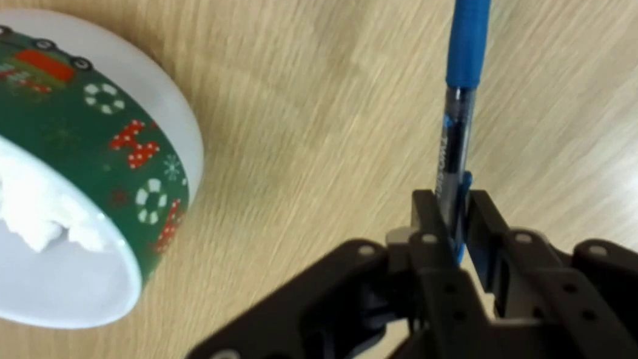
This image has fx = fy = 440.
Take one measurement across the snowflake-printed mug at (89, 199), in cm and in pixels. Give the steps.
Real size ≈ 12.4 cm
Edges: (89, 22), (89, 327)
Size in the image = 327 − 22 = 305 px
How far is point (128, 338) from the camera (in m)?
0.394
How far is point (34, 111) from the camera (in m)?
0.134
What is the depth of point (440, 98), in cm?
20.0
